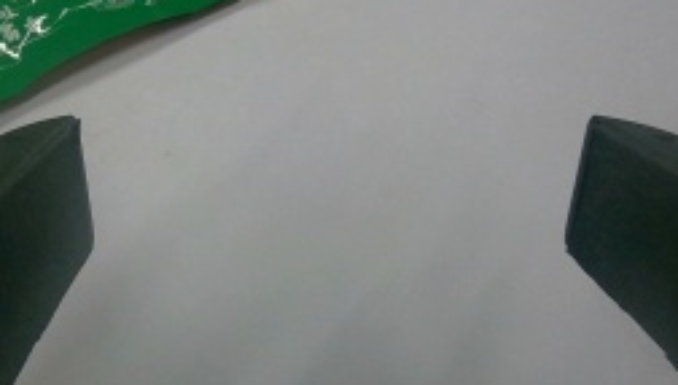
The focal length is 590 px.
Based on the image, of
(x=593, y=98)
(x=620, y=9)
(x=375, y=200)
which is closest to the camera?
(x=375, y=200)

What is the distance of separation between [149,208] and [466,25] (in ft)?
0.443

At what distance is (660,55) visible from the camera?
0.698ft

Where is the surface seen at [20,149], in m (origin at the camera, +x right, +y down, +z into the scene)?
(-0.048, -0.006, 0.084)

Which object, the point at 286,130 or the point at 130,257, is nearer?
the point at 130,257

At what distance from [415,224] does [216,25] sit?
0.372 ft

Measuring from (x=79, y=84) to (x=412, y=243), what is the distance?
0.130 m

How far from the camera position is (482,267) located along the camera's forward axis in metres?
0.162

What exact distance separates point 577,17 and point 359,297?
14.4 centimetres

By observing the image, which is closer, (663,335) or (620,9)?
(663,335)

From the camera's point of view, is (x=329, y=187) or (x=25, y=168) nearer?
(x=25, y=168)

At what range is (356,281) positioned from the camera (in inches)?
6.25

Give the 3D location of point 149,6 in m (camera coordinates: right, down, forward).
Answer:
(-0.073, -0.072, 0.217)

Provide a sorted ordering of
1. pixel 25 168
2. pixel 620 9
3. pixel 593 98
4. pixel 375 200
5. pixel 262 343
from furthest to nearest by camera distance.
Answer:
pixel 620 9 > pixel 593 98 > pixel 375 200 > pixel 262 343 > pixel 25 168

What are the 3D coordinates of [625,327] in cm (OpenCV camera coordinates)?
(7.1, 3.3, 15.3)

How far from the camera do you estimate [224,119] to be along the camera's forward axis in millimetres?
192

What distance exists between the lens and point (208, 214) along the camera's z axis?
170 mm

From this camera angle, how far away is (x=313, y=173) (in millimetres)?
179

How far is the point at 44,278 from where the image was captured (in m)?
0.083

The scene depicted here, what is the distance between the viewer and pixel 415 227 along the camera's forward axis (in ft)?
0.554

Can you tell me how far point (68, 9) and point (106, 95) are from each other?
0.145ft

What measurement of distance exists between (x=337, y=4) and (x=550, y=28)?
0.080 metres

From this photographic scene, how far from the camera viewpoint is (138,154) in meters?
0.183
